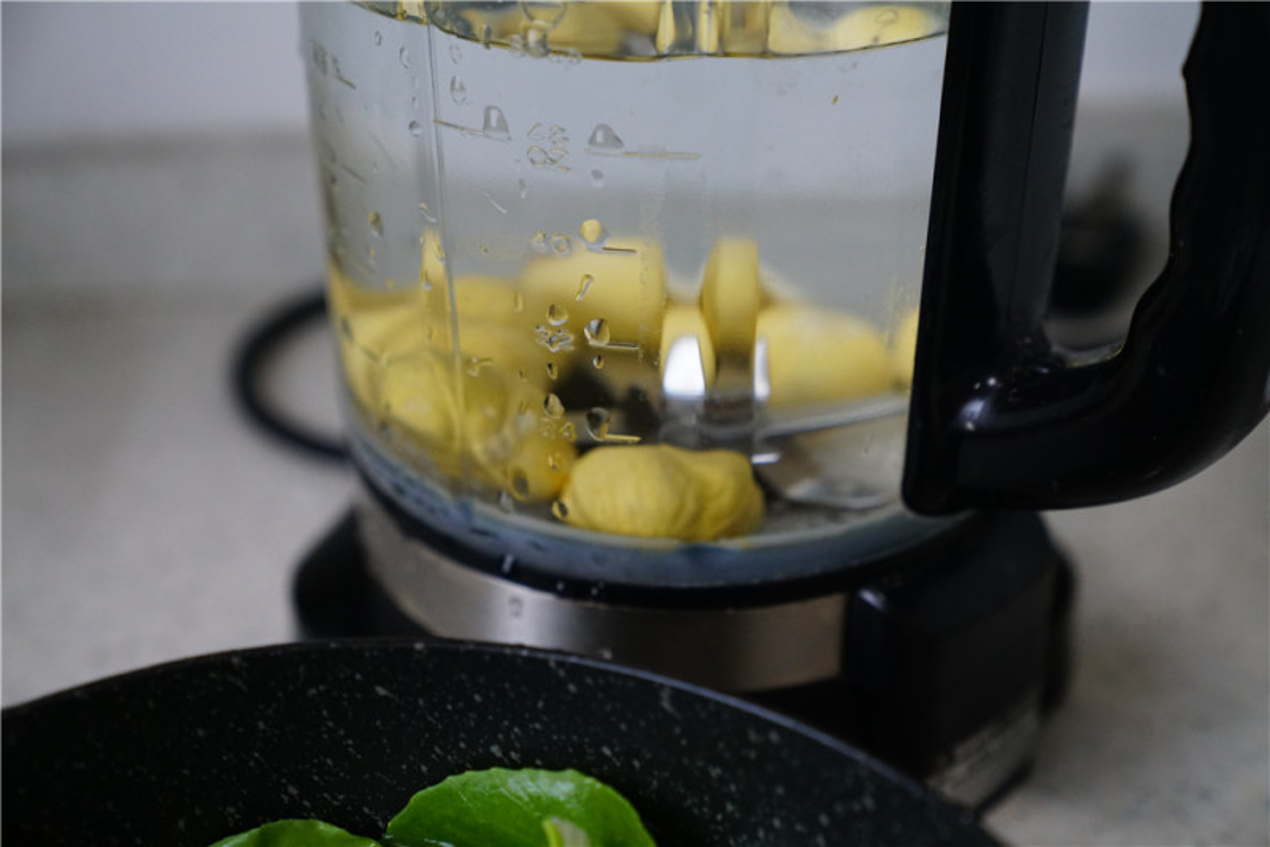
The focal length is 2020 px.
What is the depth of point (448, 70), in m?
0.421
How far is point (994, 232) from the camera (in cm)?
39.9
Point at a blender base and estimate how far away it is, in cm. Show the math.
Position in the image: (904, 649)
Edge pixels: (294, 592), (1062, 668)
Size in pixels = sqrt((1062 - 294)**2 + (668 - 592)**2) = 772 px
True size ~ 17.5 cm
Depth = focal length * true size / size in pixels = 2020 * 17.5 / 772 = 45.8 cm
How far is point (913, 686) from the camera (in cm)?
44.4
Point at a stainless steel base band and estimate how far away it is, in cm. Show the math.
Position in the image: (611, 625)
Edge pixels: (373, 573), (840, 663)
Size in pixels = sqrt((840 - 373)**2 + (663 - 573)**2) = 476 px
True size ~ 10.5 cm
Depth = focal length * true size / size in pixels = 2020 * 10.5 / 476 = 44.6 cm
